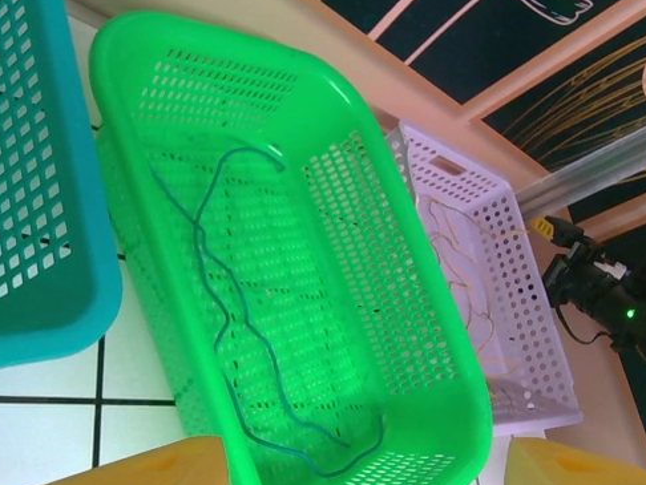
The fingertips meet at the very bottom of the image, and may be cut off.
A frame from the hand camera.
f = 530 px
**Compute the displacement from the fingertips to the teal basket @ (9, 148) in the end-effector frame.
1. left: 19 cm, up: 1 cm, forward: 21 cm
2. right: 19 cm, up: 1 cm, forward: 21 cm**
1.

**How far ahead, along the approach direction, is the bright green basket @ (375, 202) from the gripper fingers?
1. 39 cm
2. 67 cm**
1.

**Work out how far left or right the bright green basket @ (375, 202) is from the claw. No need to be exact.**
right: 1 cm

